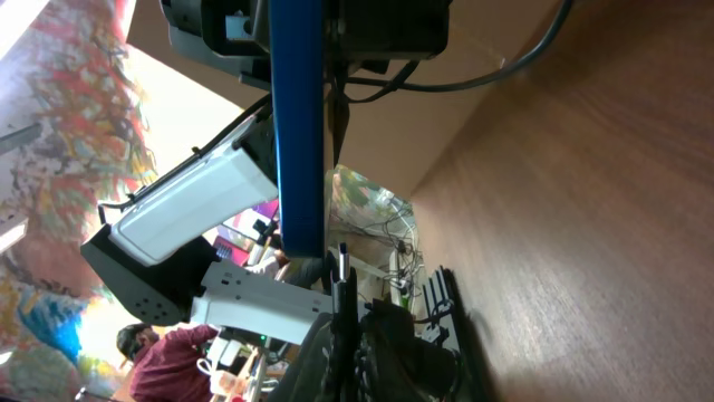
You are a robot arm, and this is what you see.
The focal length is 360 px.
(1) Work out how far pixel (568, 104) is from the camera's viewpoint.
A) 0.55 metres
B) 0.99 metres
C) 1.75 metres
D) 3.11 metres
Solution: A)
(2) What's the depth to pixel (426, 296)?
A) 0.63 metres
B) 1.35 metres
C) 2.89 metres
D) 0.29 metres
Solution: A)
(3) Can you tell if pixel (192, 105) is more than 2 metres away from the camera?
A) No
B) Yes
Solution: B)
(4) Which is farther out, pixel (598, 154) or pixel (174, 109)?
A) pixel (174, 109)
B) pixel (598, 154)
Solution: A)
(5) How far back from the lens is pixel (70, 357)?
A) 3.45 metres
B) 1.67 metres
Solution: A)
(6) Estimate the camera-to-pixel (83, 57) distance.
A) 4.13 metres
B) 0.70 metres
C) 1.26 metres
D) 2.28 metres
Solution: D)
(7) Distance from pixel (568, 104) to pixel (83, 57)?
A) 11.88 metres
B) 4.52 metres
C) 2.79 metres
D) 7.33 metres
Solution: C)
